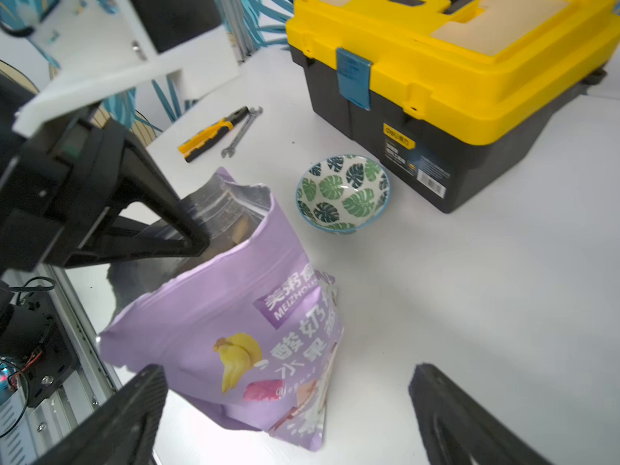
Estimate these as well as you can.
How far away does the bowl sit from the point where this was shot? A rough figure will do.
40 cm.
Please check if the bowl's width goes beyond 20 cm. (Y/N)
N.
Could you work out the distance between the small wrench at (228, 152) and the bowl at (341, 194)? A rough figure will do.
27 cm.
